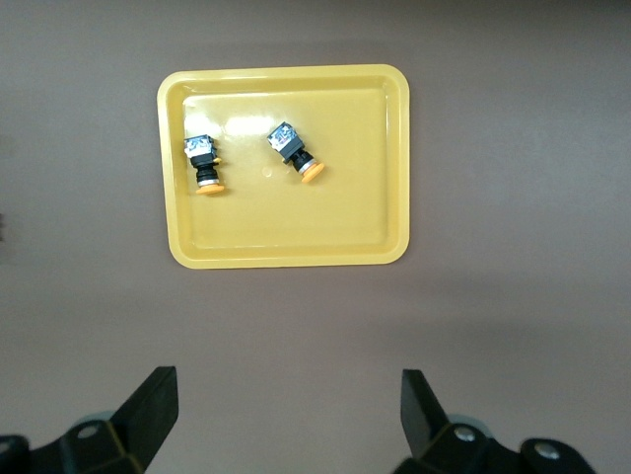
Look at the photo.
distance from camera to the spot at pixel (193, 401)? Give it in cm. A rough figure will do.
59cm
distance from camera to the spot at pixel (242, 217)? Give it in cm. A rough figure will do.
55cm
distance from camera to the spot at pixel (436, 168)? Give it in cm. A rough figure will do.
54cm
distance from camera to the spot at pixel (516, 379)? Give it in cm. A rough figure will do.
58cm
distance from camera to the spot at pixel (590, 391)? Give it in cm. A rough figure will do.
58cm
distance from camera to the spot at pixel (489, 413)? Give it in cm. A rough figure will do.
59cm
